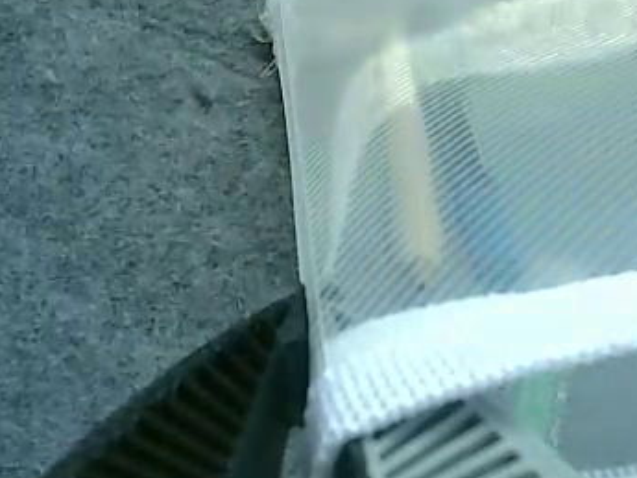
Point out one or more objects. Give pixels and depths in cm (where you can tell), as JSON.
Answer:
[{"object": "pen", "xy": [410, 168], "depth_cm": 24.3}, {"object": "clear mesh pouch", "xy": [613, 161]}]

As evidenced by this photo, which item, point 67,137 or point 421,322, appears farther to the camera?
point 67,137

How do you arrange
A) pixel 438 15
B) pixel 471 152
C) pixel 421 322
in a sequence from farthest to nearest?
pixel 438 15
pixel 471 152
pixel 421 322

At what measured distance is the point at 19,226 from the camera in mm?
281

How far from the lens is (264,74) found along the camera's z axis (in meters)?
0.282

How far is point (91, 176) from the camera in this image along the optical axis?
0.923ft

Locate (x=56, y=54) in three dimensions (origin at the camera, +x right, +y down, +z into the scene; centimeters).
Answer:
(-9.0, -6.3, 28.4)

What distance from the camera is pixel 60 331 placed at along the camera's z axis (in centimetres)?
27.8

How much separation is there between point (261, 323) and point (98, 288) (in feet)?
0.530

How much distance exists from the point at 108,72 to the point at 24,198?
0.051 meters

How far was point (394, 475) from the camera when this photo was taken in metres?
0.095

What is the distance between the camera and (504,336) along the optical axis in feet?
0.357

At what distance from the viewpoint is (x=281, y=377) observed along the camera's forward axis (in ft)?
0.397

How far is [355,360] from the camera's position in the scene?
11.1 centimetres

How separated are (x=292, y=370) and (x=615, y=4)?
207 mm

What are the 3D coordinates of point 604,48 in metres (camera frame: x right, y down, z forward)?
(0.092, -0.061, 0.265)

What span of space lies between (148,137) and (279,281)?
66 millimetres
